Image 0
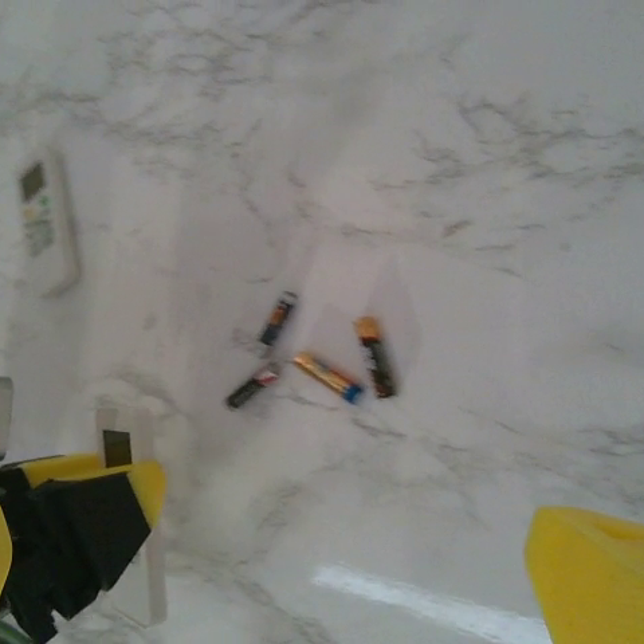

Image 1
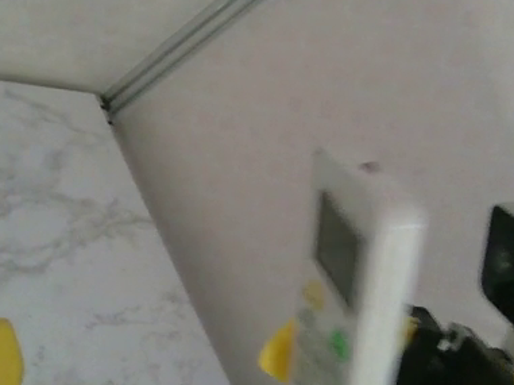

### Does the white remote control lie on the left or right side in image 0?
left

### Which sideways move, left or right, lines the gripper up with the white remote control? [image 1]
right

